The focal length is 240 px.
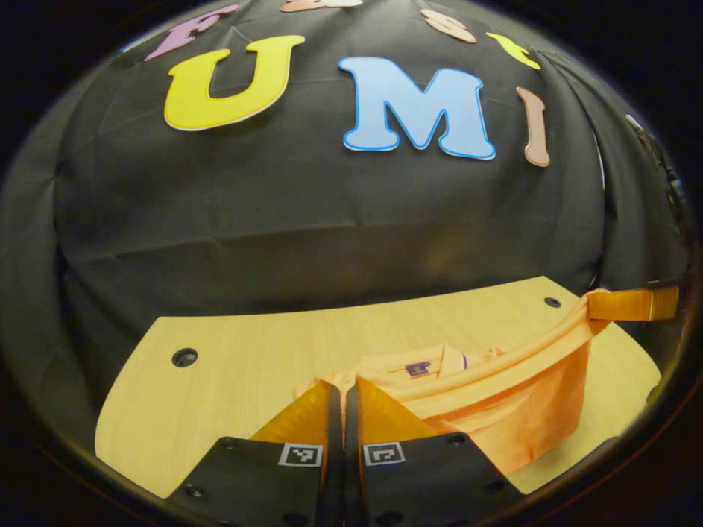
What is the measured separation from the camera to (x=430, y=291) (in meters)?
0.573

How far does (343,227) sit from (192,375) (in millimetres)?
435

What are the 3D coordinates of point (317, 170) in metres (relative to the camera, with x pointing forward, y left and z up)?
(0.454, 0.067, 0.219)

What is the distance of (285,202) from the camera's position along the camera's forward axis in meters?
0.464

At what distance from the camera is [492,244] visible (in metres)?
0.542

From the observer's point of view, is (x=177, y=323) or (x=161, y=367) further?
(x=177, y=323)

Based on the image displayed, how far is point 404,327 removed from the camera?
0.432m

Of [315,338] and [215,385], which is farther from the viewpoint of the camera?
[315,338]

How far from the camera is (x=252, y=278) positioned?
50.2 cm

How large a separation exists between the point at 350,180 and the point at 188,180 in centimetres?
36.4

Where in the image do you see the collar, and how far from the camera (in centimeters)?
(420, 365), 32.6 centimeters

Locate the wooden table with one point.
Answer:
[237,370]

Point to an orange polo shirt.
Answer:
(519, 414)

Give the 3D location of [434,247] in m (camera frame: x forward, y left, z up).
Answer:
(0.529, -0.192, 0.044)

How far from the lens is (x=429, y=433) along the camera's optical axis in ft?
0.248

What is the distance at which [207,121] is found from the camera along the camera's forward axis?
36.9 cm

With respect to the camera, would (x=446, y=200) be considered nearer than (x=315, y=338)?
No

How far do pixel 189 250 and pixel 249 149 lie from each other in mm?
290

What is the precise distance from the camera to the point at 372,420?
91 millimetres

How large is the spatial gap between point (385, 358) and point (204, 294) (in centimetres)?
44.7
